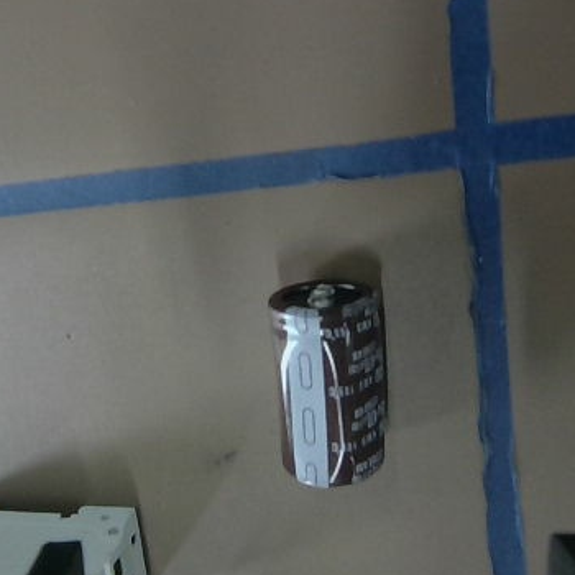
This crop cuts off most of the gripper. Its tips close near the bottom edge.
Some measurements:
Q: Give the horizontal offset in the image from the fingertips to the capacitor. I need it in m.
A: 0.008 meters right
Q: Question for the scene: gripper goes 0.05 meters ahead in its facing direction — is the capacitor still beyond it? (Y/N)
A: N
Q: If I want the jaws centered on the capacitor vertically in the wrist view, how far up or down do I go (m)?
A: 0.043 meters up
